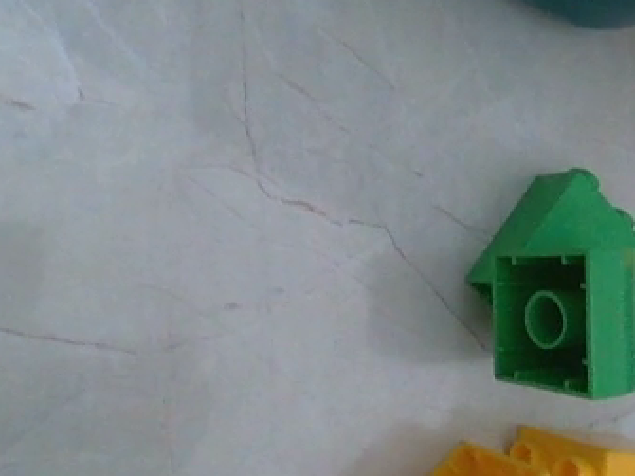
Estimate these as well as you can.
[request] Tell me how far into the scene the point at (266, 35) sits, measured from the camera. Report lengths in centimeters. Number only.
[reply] 18.3
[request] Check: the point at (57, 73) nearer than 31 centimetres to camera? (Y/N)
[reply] Y
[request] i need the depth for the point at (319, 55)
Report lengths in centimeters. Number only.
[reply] 18.9
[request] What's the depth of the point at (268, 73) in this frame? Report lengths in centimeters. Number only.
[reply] 18.2
